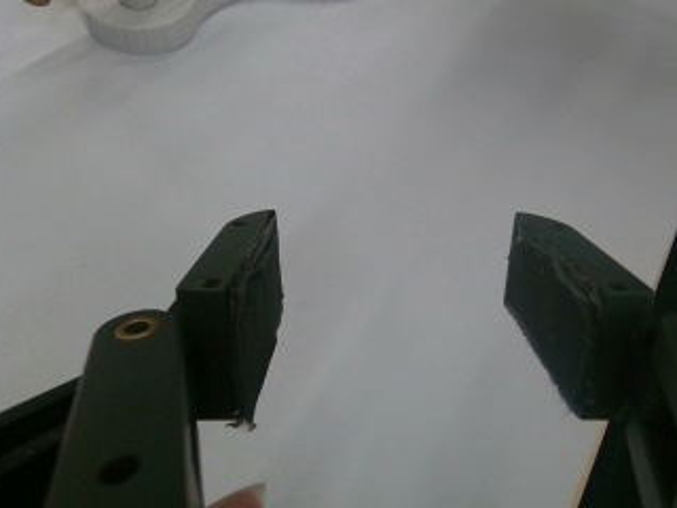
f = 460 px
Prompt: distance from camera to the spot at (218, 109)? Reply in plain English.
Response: The camera is separated from the spot at (218, 109) by 9.5 inches.

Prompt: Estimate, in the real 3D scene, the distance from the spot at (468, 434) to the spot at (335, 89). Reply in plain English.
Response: The actual distance between the spot at (468, 434) and the spot at (335, 89) is close to 7.5 inches.

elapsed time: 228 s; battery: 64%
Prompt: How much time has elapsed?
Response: 228 s

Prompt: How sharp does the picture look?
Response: Somewhat soft and slightly grainy

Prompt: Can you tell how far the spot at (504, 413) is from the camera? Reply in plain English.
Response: Relative to the camera, the spot at (504, 413) sits at a depth of 7.5 inches.

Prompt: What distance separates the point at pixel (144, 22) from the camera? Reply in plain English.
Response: The range from the camera to the point at pixel (144, 22) is 9.7 inches.

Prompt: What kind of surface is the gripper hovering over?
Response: A plain white surface

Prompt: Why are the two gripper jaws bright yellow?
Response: They aren't; they're black or dark grey

